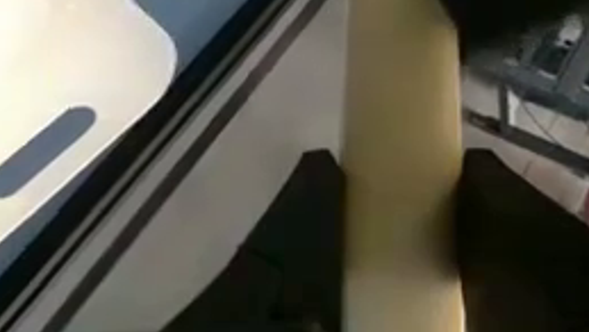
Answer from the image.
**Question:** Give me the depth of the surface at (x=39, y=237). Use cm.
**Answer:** 43.4 centimeters

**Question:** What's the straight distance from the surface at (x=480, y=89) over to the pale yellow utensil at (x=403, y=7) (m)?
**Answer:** 3.745 meters

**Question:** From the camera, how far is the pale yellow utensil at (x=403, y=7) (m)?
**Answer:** 0.094 meters

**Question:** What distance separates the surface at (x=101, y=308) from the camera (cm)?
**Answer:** 192.7 centimeters

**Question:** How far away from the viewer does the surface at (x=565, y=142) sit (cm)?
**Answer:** 356.6 centimeters

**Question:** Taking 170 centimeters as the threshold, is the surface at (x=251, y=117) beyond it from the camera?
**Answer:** Yes

